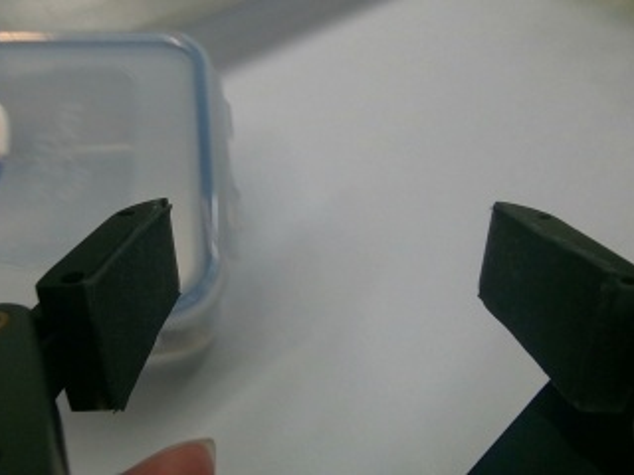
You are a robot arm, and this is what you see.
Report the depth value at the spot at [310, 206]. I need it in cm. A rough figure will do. 22 centimetres
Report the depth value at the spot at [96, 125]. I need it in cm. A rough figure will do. 15 centimetres
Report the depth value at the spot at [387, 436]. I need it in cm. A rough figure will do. 18 centimetres
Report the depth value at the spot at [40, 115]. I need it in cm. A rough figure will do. 15 centimetres
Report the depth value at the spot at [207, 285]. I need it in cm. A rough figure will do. 13 centimetres
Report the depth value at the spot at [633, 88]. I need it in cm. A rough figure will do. 31 centimetres
